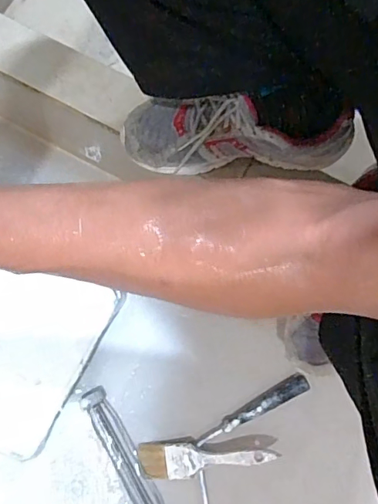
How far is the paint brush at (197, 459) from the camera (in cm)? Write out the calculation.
Edge pixels: (138, 459), (280, 455)
Real size across the line of sight ≈ 21.1 cm
Size in the image = √((280 - 138)² + (459 - 455)²) = 142 px
Focal length ≈ 480 px
Depth = focal length × real size / size in the image = 480 × 21.1 / 142 = 71.3 cm
